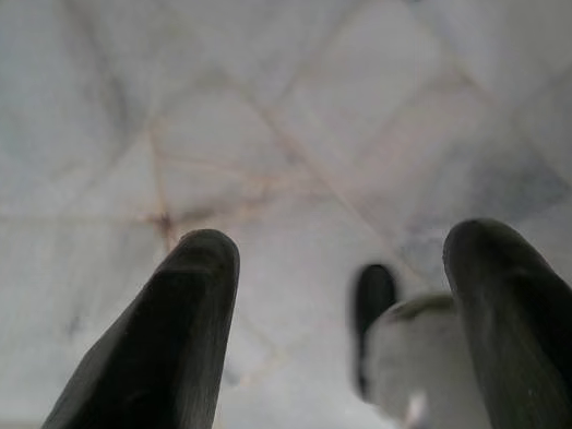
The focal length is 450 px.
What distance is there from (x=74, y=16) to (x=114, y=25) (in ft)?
0.216

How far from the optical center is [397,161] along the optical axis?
62.5 centimetres

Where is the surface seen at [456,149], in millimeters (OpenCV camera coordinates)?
(241, -92, 613)

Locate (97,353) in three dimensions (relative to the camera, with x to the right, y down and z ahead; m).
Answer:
(-0.027, 0.020, 0.064)

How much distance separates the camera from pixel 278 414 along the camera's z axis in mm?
651

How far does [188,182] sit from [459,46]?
434 mm

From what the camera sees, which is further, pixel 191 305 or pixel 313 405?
pixel 313 405

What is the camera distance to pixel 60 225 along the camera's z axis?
27.63 inches

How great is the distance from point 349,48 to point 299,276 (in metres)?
0.336

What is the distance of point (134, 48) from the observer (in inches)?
26.85

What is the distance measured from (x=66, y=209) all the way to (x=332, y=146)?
418mm

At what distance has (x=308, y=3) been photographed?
645 mm

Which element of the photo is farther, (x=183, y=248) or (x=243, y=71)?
(x=243, y=71)

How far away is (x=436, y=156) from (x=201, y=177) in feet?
1.119

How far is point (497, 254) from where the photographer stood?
81 millimetres

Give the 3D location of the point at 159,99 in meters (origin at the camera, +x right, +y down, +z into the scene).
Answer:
(-0.186, -0.169, 0.675)

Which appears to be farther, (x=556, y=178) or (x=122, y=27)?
(x=122, y=27)

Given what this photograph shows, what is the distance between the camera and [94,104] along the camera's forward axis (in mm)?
691

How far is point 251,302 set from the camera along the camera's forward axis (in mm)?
658

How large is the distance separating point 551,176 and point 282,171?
0.379m

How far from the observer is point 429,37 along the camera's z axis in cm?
61.9

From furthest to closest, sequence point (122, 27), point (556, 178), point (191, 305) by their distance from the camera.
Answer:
point (122, 27) > point (556, 178) > point (191, 305)

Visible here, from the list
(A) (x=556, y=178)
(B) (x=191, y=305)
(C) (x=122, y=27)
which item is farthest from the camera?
(C) (x=122, y=27)
